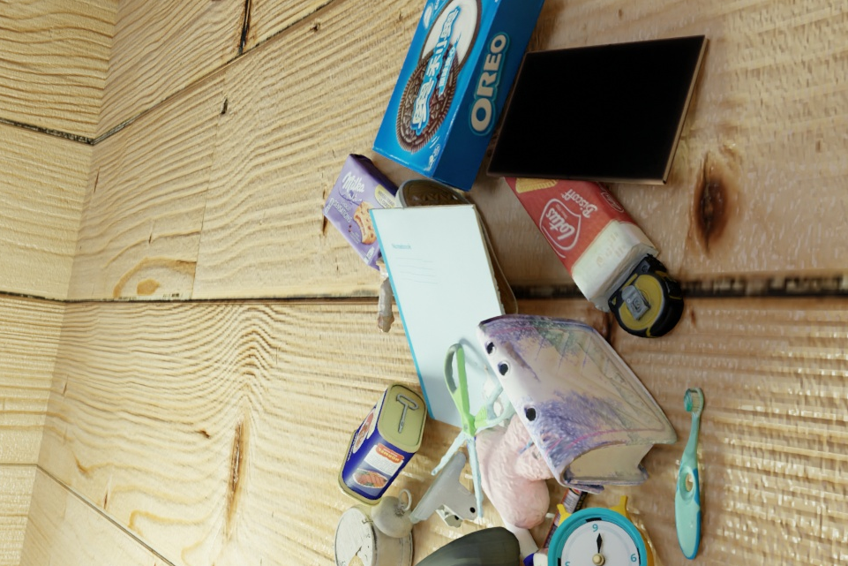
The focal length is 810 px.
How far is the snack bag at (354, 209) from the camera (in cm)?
106.6
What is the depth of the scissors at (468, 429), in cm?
78.2
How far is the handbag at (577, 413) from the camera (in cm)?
69.2
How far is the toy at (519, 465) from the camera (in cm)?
76.9
